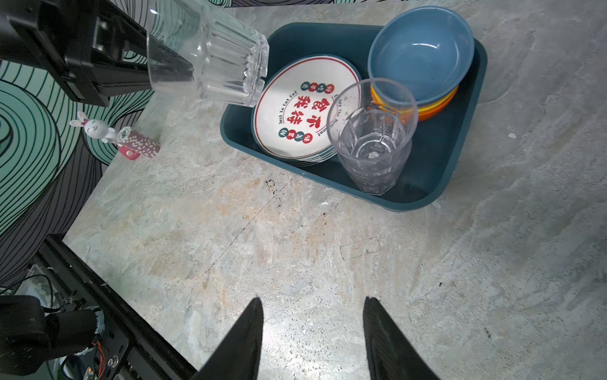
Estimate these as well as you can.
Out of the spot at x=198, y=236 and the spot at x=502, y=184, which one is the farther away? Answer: the spot at x=198, y=236
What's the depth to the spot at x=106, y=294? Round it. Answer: 0.42 meters
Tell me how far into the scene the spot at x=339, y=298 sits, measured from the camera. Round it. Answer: 0.29 meters
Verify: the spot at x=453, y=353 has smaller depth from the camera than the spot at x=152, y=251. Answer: yep
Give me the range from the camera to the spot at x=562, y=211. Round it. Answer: 0.25 meters
